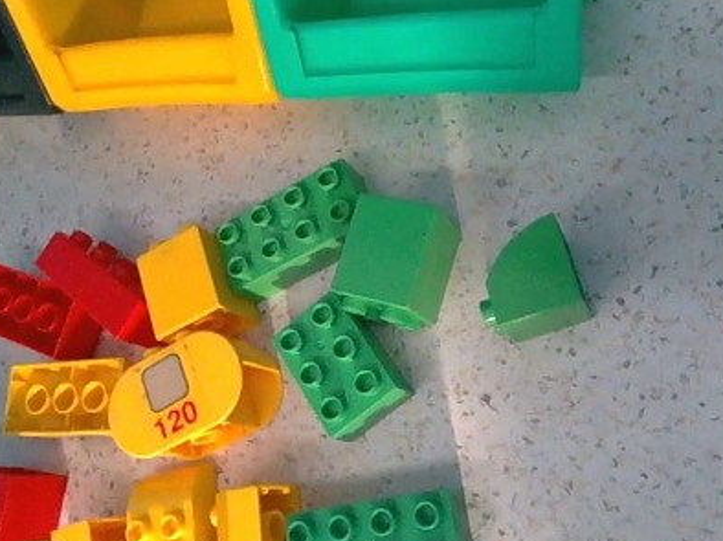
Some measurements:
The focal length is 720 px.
Measure longest side of one of the green legos.
[A] 50 mm
[B] 26 mm
[A] 50 mm
need width of one of the green legos
[A] 74 mm
[B] 34 mm
[C] 161 mm
[B] 34 mm
the depth at the green legos?
[A] 546 mm
[B] 268 mm
[B] 268 mm
